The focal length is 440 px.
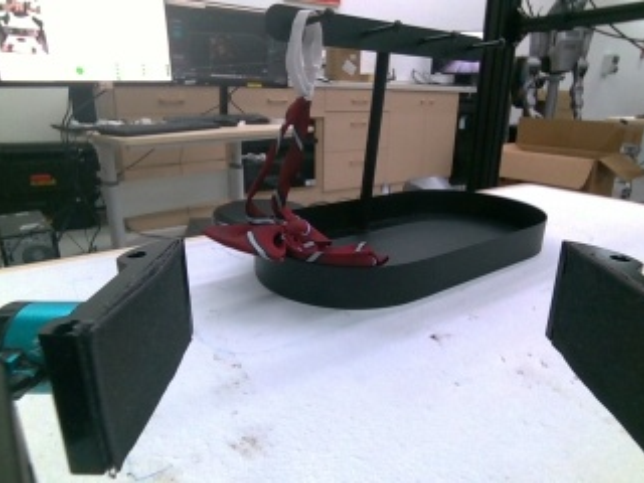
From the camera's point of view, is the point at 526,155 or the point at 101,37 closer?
the point at 101,37

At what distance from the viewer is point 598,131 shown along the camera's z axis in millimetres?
2036

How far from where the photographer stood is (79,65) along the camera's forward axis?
57.34 inches

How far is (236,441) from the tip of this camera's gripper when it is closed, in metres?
0.112

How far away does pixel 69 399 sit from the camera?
6.3 cm

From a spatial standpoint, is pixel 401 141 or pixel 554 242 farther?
pixel 401 141

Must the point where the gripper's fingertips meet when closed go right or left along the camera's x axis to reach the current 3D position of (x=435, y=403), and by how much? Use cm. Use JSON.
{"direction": "right", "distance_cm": 4.3}

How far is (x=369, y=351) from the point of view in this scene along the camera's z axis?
0.246 m

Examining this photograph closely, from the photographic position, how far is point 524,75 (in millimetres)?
3432

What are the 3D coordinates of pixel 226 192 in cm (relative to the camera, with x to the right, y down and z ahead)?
(-46.1, -23.8, 211.7)

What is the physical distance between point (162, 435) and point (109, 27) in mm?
1672

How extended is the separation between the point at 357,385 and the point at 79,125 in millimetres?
1632

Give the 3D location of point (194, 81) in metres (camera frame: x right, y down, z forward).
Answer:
(-0.530, -0.665, 1.815)

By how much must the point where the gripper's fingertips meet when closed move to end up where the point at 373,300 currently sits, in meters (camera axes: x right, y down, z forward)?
(0.024, 0.032, 0.178)

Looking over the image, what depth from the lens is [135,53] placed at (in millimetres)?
1575

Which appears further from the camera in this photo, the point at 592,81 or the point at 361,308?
the point at 592,81

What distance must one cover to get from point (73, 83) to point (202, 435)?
161.4cm

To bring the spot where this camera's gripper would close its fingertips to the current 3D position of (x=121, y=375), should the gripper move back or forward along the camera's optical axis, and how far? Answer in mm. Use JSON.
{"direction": "back", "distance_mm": 45}

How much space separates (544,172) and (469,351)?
6.528ft

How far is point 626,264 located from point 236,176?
2.047m

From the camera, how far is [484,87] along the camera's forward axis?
1451 mm

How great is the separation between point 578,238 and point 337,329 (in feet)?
1.037

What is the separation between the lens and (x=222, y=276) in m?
0.343

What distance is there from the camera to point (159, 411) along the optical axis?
7.79 inches

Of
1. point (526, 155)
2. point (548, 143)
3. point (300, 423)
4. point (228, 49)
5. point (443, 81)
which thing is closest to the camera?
point (300, 423)

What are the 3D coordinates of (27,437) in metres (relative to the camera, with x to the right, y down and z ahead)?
(-0.122, 0.082, 0.181)

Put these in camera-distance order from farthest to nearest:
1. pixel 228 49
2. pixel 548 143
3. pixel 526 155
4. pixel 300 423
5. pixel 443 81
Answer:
pixel 443 81 > pixel 548 143 > pixel 526 155 > pixel 228 49 > pixel 300 423
